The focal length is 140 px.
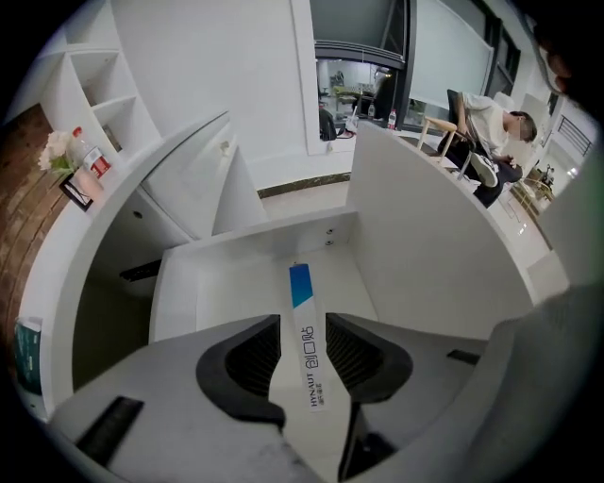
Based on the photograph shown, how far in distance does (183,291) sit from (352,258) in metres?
0.27

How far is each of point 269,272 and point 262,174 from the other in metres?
1.02

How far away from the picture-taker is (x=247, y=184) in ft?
2.35

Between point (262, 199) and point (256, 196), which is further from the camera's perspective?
point (262, 199)

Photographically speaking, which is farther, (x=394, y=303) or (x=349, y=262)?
(x=349, y=262)

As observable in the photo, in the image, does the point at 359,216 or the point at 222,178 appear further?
the point at 222,178

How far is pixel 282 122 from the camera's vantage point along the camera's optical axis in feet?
2.49

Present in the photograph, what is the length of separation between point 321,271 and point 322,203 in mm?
979

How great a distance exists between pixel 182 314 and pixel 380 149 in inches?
12.39

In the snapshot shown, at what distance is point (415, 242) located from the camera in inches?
3.77

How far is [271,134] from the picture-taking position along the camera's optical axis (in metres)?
0.81

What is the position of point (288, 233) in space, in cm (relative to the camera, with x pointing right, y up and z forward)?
(-1.9, 1.0, 18.7)

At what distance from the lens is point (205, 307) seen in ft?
0.64

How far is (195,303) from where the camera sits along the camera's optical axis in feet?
0.64

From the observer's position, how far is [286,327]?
178mm

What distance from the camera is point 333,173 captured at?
3.767 feet

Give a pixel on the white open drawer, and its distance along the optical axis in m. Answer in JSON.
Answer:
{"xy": [227, 283], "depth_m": 0.214}

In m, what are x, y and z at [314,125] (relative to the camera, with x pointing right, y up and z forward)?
(0.084, 0.793, 0.817)
